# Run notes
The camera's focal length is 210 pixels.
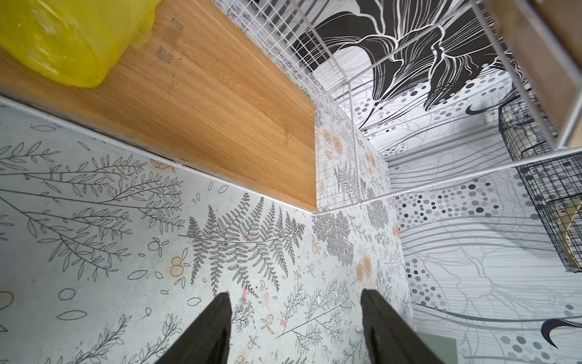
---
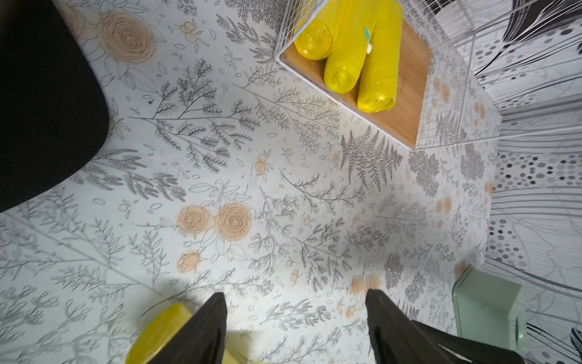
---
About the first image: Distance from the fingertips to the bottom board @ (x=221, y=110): 18 cm.
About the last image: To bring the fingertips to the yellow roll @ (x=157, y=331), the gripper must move 11 cm to the left, 8 cm down and 3 cm forward.
